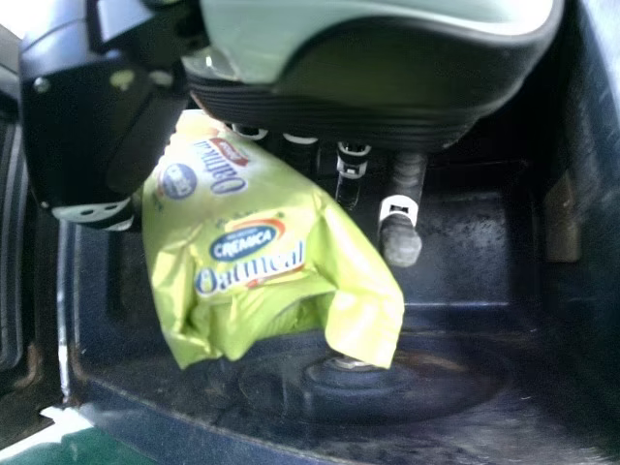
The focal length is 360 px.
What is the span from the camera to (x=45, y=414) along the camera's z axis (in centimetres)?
16.1

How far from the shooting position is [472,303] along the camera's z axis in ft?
1.175

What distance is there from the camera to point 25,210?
0.607 feet

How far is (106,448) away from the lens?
0.529 ft

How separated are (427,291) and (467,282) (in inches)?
1.84

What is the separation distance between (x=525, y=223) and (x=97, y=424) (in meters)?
0.412

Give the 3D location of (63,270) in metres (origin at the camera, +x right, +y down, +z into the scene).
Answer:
(-0.189, 0.045, 0.212)

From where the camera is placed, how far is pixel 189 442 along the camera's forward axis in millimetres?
149

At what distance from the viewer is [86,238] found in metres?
0.229

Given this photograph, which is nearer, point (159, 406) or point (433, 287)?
point (159, 406)

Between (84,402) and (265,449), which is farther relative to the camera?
(84,402)

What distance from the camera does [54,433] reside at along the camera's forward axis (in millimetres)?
156

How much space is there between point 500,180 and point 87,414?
425 mm

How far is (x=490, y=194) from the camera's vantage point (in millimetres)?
355

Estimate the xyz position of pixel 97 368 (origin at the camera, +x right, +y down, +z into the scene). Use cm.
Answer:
(-15.7, 11.1, 19.9)

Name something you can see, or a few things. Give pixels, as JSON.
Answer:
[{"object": "packet", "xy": [263, 261]}]

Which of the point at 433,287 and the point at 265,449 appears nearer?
the point at 265,449
